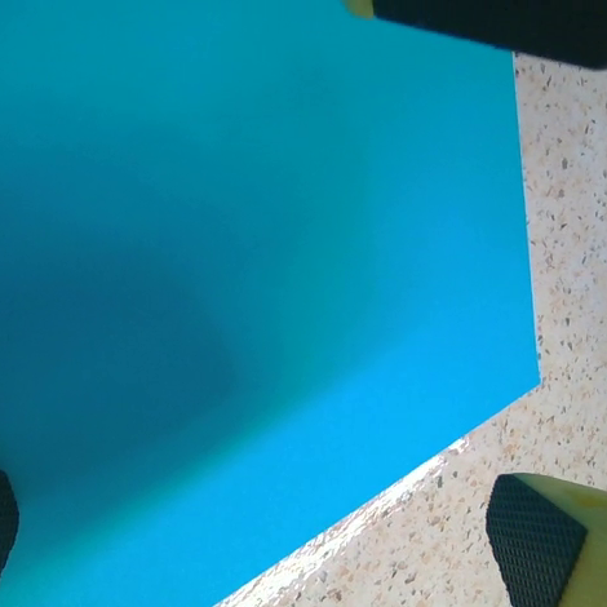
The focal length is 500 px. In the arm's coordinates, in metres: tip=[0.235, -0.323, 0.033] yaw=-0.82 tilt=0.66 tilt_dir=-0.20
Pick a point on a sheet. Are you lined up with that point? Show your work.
Sheet: pixel (151, 257)
Going straight down, the gripper lands at: (191, 450)
Gap right in the image ≈ -0.009 m
Gap up in the image ≈ 0.044 m
Image right, in the arm's axes = (cos(yaw), sin(yaw)) = (cos(-0.82), sin(-0.82)) = (0.682, -0.731)
Image up, in the arm's axes = (-sin(yaw), cos(yaw)) = (0.731, 0.682)
Move = gap right × image right + gap up × image up = -0.009 × (0.682, -0.731) + 0.044 × (0.731, 0.682) = (0.026, 0.037) m
Target = tip + move = (0.235, -0.323) + (0.026, 0.037) = (0.261, -0.286) m
Distance to move = √(0.026² + 0.037²) = 0.045 m
Lined up (within 0.02 m)? 0.045 ≥ 0.02, so no
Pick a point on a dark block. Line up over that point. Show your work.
Dark block: pixel (513, 27)
Going straight down, the gripper lands at: (191, 450)
Gap right in the image ≈ 0.015 m
Gap up in the image ≈ 0.072 m
Image right, in the arm's axes = (cos(yaw), sin(yaw)) = (cos(-0.82), sin(-0.82)) = (0.682, -0.731)
Image up, in the arm's axes = (-sin(yaw), cos(yaw)) = (0.731, 0.682)
Move = gap right × image right + gap up × image up = 0.015 × (0.682, -0.731) + 0.072 × (0.731, 0.682) = (0.063, 0.038) m
Target = tip + move = (0.235, -0.323) + (0.063, 0.038) = (0.298, -0.285) m
Distance to move = √(0.063² + 0.038²) = 0.074 m
Lined up before moving (within 0.02 m)? 0.074 ≥ 0.02, so no
